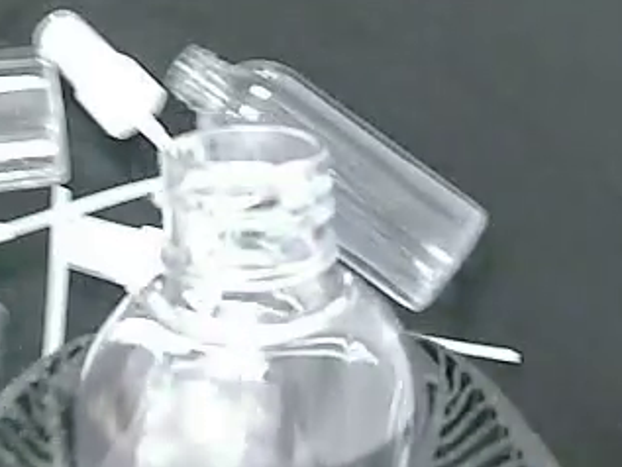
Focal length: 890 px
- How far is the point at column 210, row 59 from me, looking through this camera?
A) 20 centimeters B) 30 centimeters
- B)
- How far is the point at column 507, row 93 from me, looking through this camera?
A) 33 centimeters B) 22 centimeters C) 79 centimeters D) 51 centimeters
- A)
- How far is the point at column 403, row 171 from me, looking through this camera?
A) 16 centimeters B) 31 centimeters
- B)
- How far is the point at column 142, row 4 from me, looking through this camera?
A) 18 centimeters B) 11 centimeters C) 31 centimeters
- C)
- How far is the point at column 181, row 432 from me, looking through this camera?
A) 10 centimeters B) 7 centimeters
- A)
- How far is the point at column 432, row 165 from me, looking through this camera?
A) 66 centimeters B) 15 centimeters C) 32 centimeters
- C)
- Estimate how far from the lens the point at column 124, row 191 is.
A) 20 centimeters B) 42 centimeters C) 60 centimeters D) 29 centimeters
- D)
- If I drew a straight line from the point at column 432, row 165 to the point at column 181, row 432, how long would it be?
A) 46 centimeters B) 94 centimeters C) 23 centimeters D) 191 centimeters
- C)
